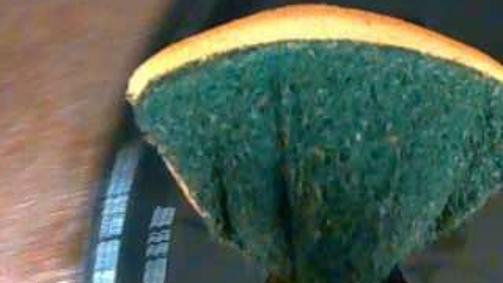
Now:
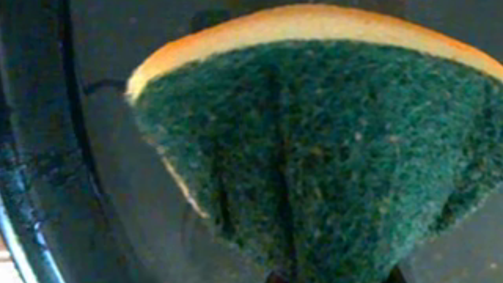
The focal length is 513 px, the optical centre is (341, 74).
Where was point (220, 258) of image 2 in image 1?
out of view
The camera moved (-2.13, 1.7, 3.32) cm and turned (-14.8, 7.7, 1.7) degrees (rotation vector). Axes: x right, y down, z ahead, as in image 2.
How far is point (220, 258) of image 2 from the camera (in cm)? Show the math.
Match in image 1: out of view, so can't triangulate
Estimated depth ≈ 13.7 cm
